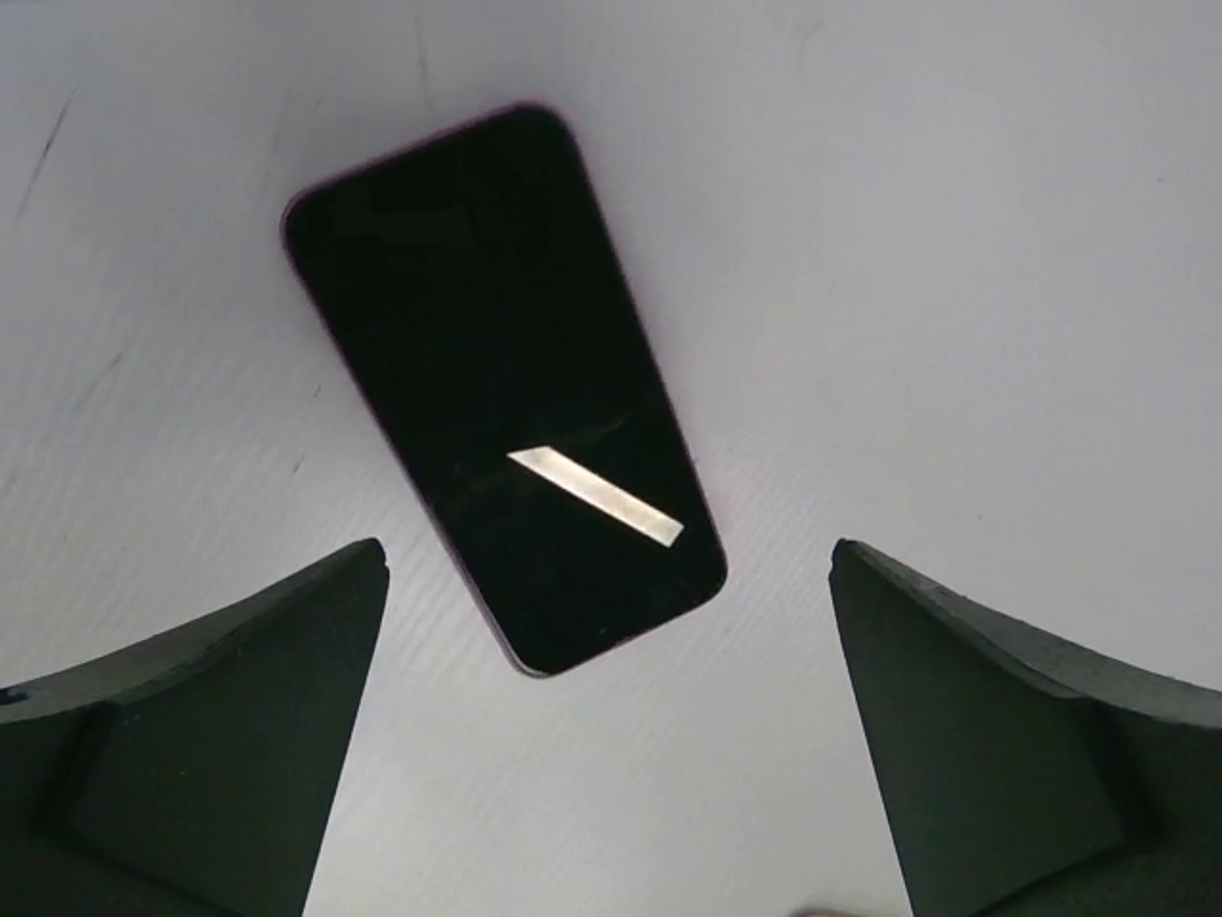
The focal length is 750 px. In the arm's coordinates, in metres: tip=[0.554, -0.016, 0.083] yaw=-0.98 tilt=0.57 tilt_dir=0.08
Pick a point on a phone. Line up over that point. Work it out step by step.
Phone: at (506, 373)
Where the gripper would land: (548, 461)
Gap right in the picture ≈ -0.010 m
Gap up in the picture ≈ 0.025 m
Picture right, in the arm's axes = (cos(yaw), sin(yaw)) = (cos(-0.98), sin(-0.98)) = (0.557, -0.830)
Picture up, in the arm's axes = (-sin(yaw), cos(yaw)) = (0.830, 0.557)
Move = gap right * picture right + gap up * picture up = -0.010 * (0.557, -0.830) + 0.025 * (0.830, 0.557) = (0.015, 0.022) m
Goal = tip + move = (0.554, -0.016) + (0.015, 0.022) = (0.569, 0.006) m
Distance to move = sqrt(0.015^2 + 0.022^2) = 0.027 m
Lined up already (within 0.02 m)? 0.027 >= 0.02, so no
